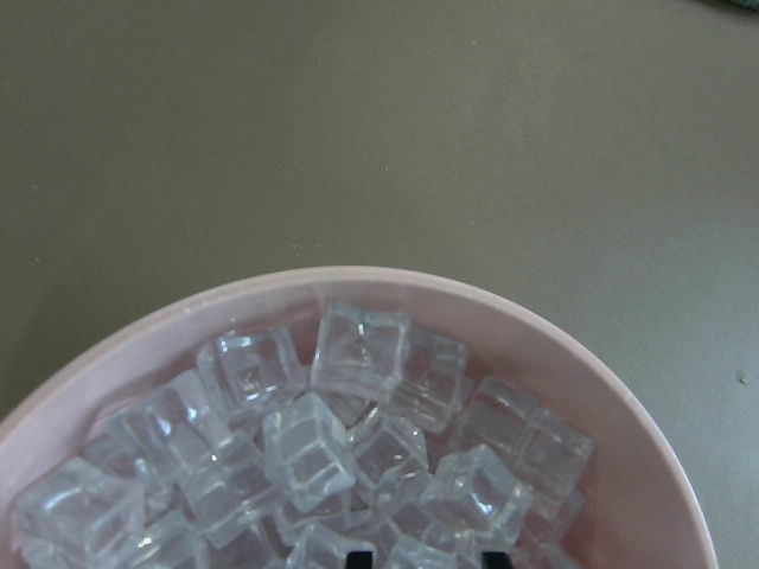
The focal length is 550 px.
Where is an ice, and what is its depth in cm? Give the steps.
Position in the image: (359, 356)
Edge pixels: (316, 345), (403, 359)
Size in pixels = sqrt((403 - 316)^2 + (359 - 345)^2) = 88 px
Real size: about 2.6 cm
Depth = focal length * real size / size in pixels = 550 * 2.6 / 88 = 16.2 cm
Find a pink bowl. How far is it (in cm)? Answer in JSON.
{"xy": [642, 520], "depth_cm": 16.3}
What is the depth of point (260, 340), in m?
0.159
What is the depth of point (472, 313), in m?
0.148
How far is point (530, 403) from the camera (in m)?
0.175
